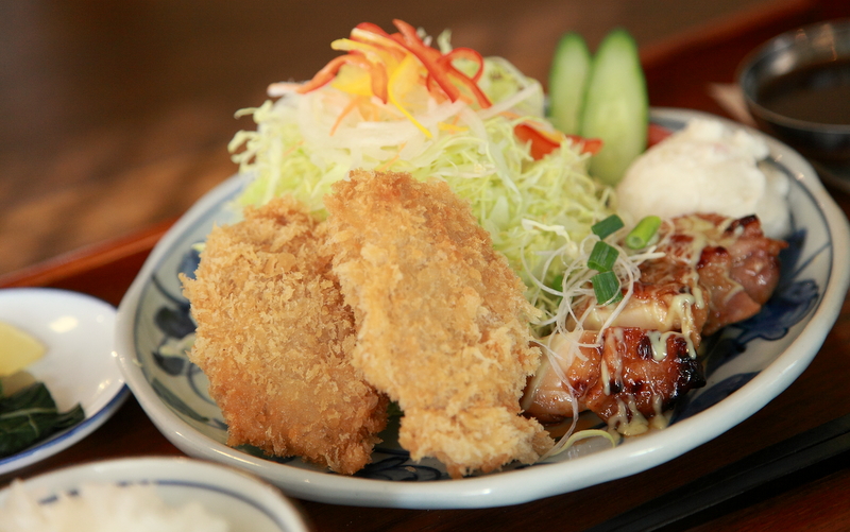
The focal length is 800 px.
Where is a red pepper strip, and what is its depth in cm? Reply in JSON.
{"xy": [438, 66], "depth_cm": 28.8}
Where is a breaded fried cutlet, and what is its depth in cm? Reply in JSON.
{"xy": [436, 320], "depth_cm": 22.3}
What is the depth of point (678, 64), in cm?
42.5
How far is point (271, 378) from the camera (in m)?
0.236
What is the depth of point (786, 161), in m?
0.305
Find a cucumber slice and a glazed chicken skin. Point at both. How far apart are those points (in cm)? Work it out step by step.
Cucumber slice: pixel (616, 106), depth ≈ 34.4 cm
Glazed chicken skin: pixel (657, 325), depth ≈ 24.5 cm
Gap across the image ≈ 8.8 cm
Depth gap = 34.4 - 24.5 = 9.9 cm
Distance = √(gap across the image² + depth gap²) = √(8.8² + 9.9²) = 13.2 cm
